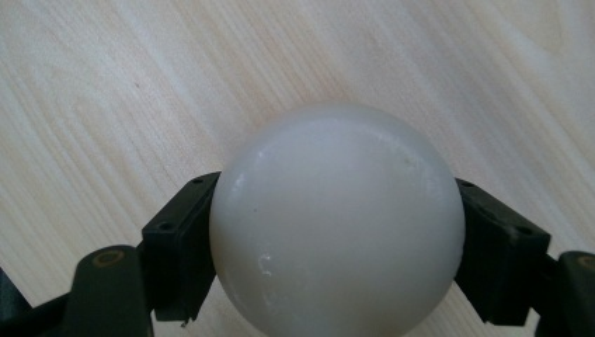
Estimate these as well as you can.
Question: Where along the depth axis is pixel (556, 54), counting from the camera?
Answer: Depth: 11.7 cm.

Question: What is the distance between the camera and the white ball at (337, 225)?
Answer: Somewhere near 7.2 cm.

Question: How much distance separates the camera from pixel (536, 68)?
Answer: About 11.7 cm from the camera.

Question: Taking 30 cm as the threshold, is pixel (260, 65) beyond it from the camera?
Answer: nope

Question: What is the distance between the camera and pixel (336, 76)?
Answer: 12.0 cm.

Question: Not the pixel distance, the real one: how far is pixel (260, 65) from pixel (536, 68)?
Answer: Somewhere around 10.7 cm.

